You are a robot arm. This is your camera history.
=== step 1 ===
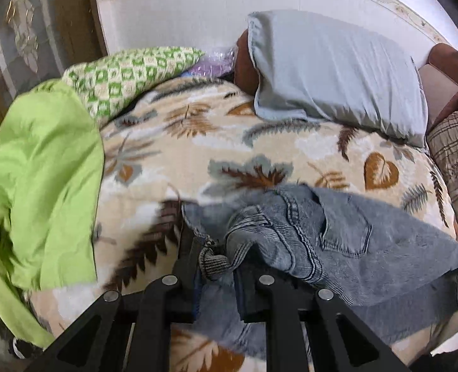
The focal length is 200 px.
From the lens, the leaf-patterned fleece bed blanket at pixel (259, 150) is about 38.3 cm away.
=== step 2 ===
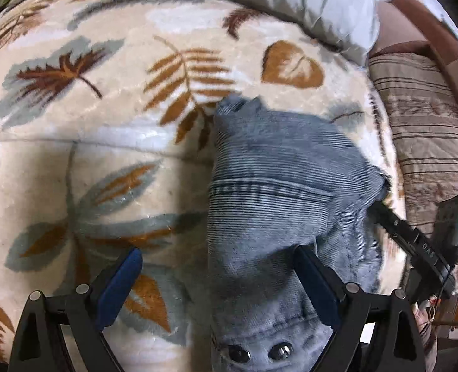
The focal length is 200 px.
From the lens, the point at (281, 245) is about 10.5 cm away.
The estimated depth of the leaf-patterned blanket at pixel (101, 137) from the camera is 12.1 cm.
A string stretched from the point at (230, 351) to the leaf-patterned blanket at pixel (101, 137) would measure 16.8 cm.
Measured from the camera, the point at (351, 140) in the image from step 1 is 42.1 cm away.
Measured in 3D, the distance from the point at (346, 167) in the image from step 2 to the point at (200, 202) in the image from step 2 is 11.1 cm.
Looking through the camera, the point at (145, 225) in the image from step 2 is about 12.3 cm away.
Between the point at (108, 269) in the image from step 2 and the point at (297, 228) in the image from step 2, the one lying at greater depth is the point at (297, 228) in the image from step 2.
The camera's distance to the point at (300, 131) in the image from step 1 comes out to 43.4 cm.
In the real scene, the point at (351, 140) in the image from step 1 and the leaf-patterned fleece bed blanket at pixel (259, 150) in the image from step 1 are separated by 26.4 cm, point to point.
